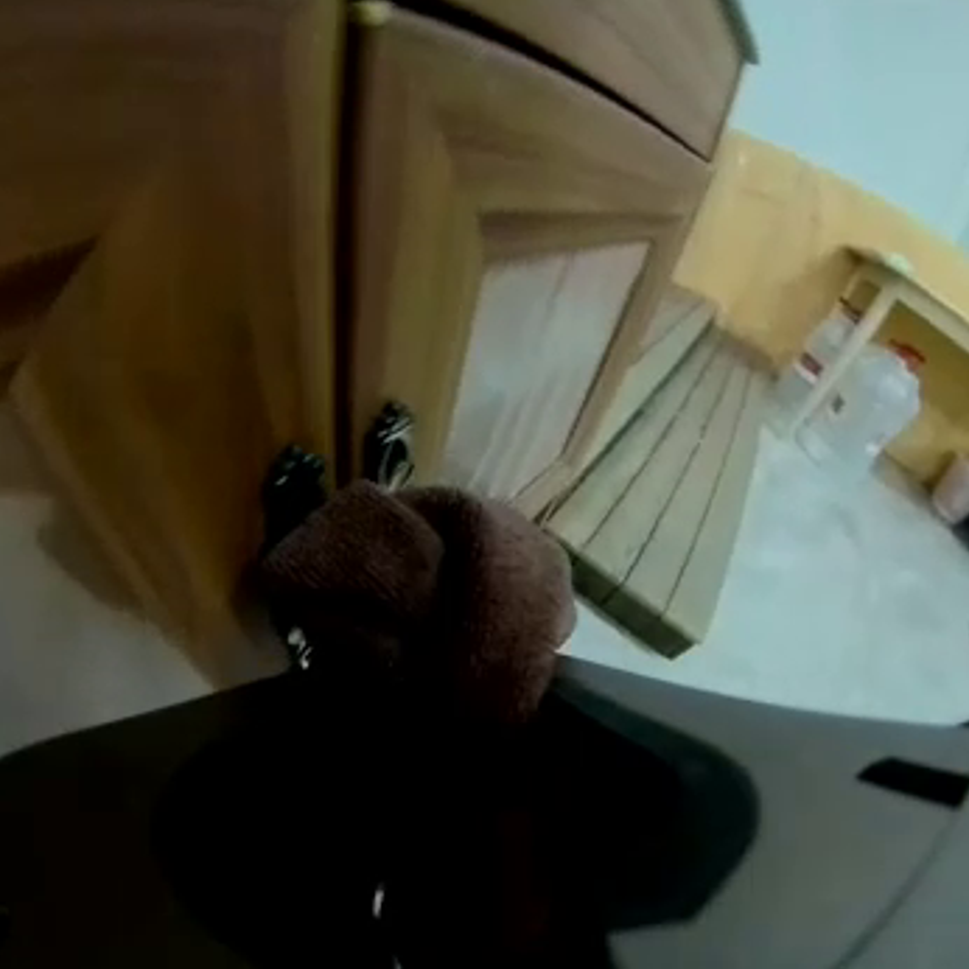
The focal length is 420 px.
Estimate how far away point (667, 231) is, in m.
0.218
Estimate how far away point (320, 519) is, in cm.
9.1
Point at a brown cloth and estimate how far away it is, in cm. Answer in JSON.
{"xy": [432, 589], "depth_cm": 8.5}
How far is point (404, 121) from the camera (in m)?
0.061
